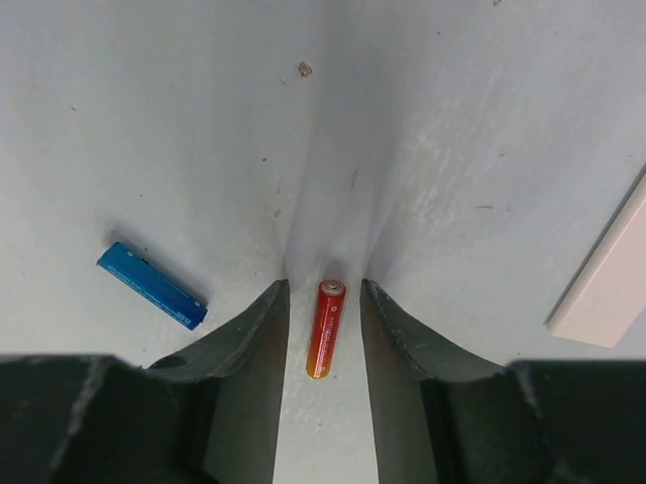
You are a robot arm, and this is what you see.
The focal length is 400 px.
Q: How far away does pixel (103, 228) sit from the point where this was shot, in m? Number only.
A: 0.144
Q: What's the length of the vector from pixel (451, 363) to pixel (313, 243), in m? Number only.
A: 0.078
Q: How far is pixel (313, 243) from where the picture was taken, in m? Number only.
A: 0.143
